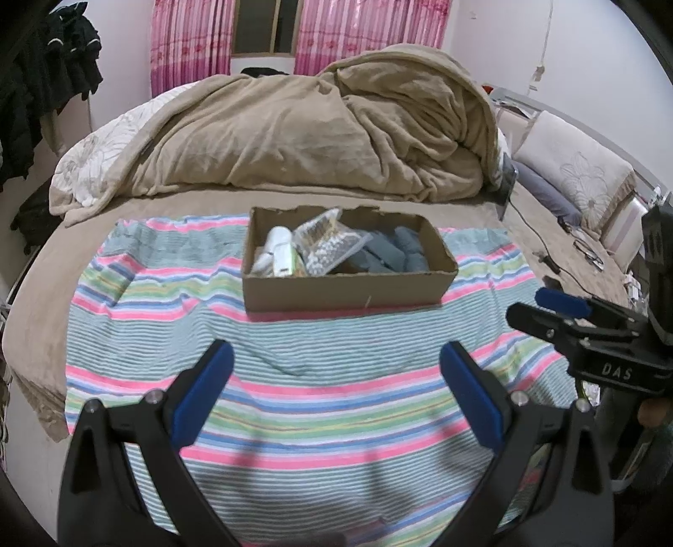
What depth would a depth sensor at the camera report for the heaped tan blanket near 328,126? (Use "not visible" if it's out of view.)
484 mm
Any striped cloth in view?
Yes
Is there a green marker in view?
No
